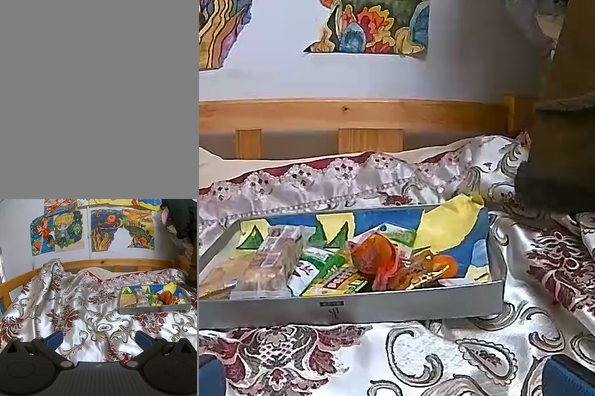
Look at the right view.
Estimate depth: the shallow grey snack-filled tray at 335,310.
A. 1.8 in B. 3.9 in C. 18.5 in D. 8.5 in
C.
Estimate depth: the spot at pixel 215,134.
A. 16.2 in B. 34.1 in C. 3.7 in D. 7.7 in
B.
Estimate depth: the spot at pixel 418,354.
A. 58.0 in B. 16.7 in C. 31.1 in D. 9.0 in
B.
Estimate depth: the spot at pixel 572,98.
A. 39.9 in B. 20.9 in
B.
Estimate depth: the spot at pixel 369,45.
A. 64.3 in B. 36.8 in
B.
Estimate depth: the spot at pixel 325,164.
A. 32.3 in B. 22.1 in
A.
